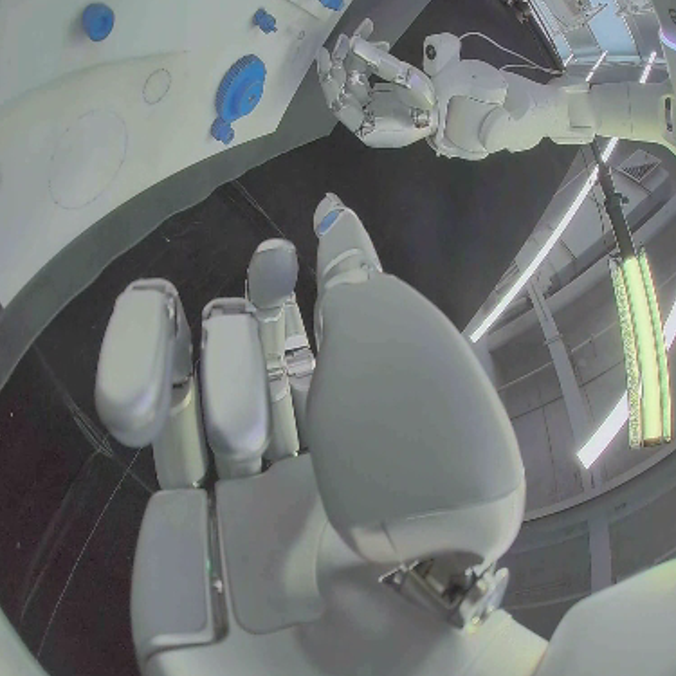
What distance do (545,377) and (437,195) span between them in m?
2.30

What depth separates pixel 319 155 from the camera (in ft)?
2.52

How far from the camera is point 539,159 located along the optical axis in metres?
0.63

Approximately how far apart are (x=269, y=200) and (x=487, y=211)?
0.85 meters

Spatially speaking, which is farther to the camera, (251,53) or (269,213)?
(269,213)

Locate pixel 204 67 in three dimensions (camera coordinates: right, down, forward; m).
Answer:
(-0.112, -0.173, 0.131)

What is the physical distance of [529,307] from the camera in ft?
7.74

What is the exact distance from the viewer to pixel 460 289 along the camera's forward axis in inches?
39.88

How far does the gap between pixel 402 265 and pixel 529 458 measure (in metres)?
2.11

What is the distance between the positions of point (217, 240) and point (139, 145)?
62.4 cm

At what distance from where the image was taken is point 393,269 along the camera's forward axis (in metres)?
0.99

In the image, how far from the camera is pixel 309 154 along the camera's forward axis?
0.77 meters

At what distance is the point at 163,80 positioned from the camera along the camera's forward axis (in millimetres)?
108

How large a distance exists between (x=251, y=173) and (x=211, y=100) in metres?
0.70

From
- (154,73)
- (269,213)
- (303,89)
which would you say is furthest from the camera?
(269,213)

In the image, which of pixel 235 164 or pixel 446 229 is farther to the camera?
pixel 446 229

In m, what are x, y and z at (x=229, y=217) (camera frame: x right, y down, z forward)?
(-0.366, -0.318, 0.730)

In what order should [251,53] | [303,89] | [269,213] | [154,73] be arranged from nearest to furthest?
[154,73]
[251,53]
[303,89]
[269,213]

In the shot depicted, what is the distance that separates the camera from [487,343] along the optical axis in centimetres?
272.2

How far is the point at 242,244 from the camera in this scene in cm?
76.7

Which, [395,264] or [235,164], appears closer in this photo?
[235,164]

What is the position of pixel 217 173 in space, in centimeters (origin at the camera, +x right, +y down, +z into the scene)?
(-17.2, -18.0, 28.6)

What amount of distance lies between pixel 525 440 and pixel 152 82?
2863 mm
